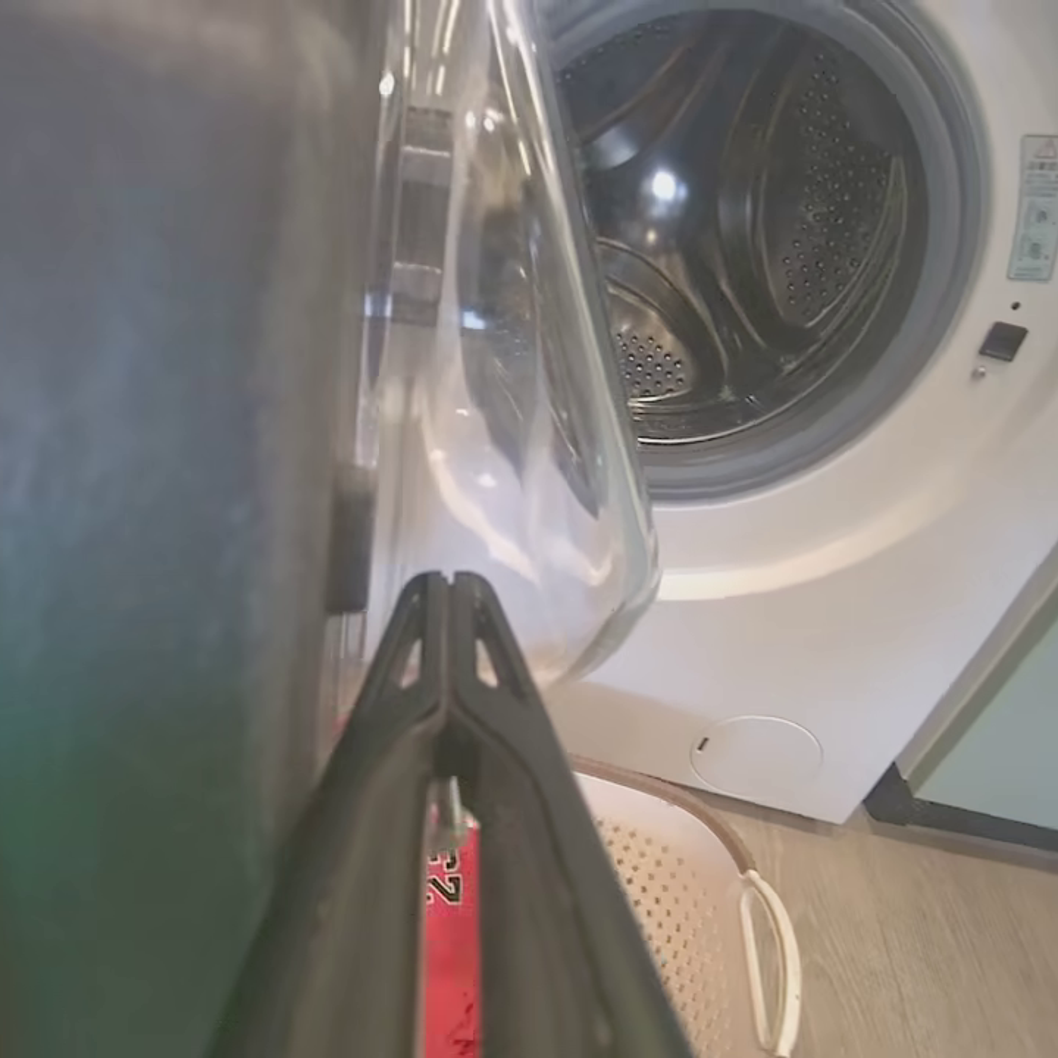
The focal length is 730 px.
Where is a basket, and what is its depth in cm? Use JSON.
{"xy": [698, 891], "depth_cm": 51.0}
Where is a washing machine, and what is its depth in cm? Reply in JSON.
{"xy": [933, 196], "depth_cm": 40.7}
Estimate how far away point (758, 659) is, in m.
0.592
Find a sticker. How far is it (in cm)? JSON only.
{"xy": [1044, 149], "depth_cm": 38.5}
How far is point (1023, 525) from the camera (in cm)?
48.5
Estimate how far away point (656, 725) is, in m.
0.654
